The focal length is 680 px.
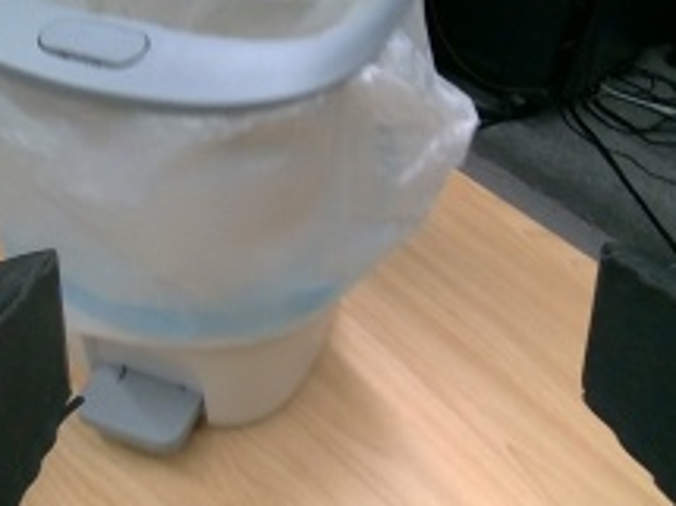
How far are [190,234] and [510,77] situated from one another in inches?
62.34

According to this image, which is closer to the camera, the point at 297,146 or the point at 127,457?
the point at 297,146

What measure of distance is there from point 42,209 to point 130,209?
0.047 metres

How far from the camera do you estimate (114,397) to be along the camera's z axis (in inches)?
14.92

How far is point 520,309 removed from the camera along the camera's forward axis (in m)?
0.503

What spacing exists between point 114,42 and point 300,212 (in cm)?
9.6

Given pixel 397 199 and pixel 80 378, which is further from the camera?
pixel 80 378

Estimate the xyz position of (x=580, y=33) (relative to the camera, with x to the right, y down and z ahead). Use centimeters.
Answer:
(55.4, -51.0, 162.7)

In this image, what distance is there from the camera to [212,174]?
24.4cm

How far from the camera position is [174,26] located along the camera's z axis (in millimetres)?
368

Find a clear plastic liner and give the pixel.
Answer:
[234, 196]

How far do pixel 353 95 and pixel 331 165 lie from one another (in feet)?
0.092

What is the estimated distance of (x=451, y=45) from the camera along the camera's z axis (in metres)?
1.752

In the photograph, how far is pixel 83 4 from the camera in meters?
0.352

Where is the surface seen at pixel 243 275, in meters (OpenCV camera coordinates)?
(-0.041, 0.009, 0.288)

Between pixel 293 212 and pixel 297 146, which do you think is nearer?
pixel 297 146

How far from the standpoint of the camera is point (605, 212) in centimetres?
160.9

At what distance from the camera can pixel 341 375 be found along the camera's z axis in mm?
444
